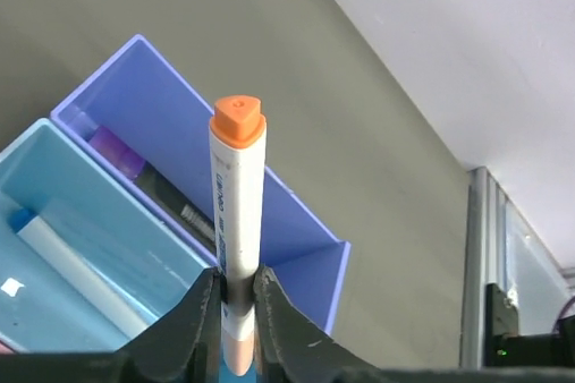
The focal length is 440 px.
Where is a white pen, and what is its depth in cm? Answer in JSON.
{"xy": [239, 121], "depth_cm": 9.2}
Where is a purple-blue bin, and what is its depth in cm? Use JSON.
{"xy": [135, 96], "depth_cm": 23.9}
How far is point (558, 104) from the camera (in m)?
0.585
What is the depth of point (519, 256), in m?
0.680
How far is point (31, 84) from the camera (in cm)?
24.7
